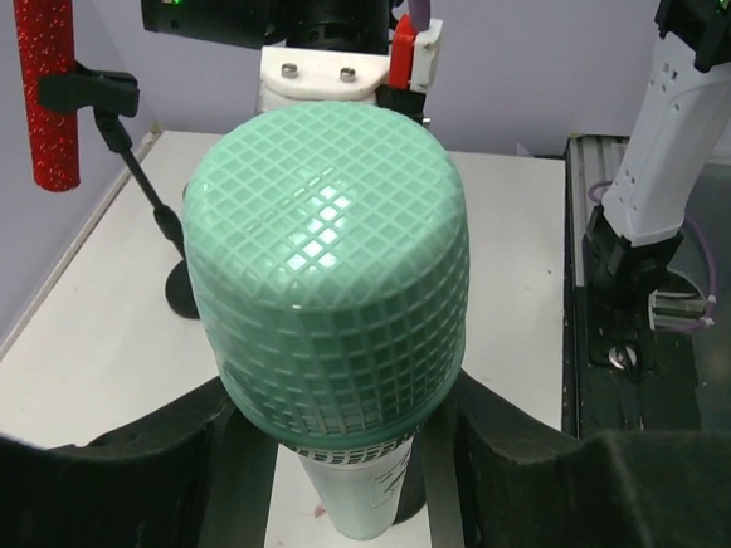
Find the depth of the red microphone near (52, 143). Report lengths in cm.
In camera coordinates, the red microphone near (52, 143) has a depth of 44.9 centimetres.

Depth estimate for the point at (292, 116), please. Report lengths in cm.
Looking through the camera, the point at (292, 116) is about 7.5 centimetres away.

What is the distance between the camera and the point at (365, 459), in cm?
The camera is separated from the point at (365, 459) by 9.6 centimetres.

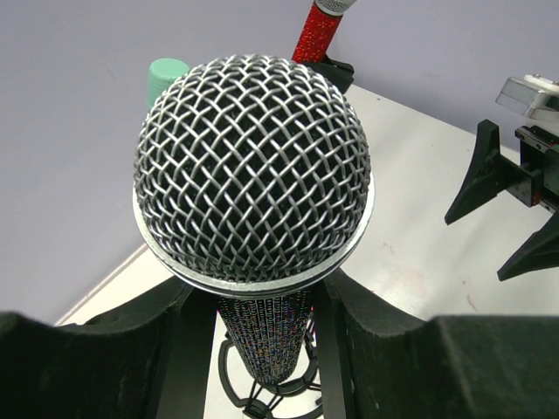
Find the depth of the black microphone near (251, 174). Report lengths in cm.
In camera coordinates, the black microphone near (251, 174) has a depth of 6.5 centimetres.

Depth estimate for the point at (80, 65), please. Report lengths in cm.
Looking through the camera, the point at (80, 65) is about 48.9 centimetres away.

What is the distance between the camera and the point at (262, 339), in cm?
The camera is separated from the point at (262, 339) by 12.7 centimetres.

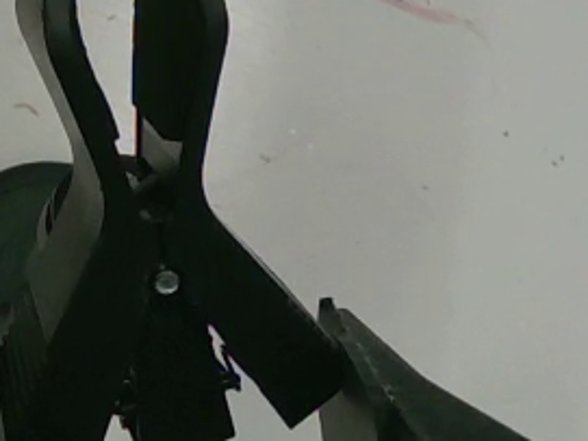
Find the depth of the point at (439, 220). Report lengths in cm.
In camera coordinates, the point at (439, 220) has a depth of 46.6 centimetres.

Depth estimate for the black spring clip near (135, 194), please. Report lengths in cm.
Looking through the camera, the black spring clip near (135, 194) is about 11.6 centimetres away.

What is the distance between the camera and the point at (361, 413), in cm?
The camera is separated from the point at (361, 413) by 11.1 centimetres.

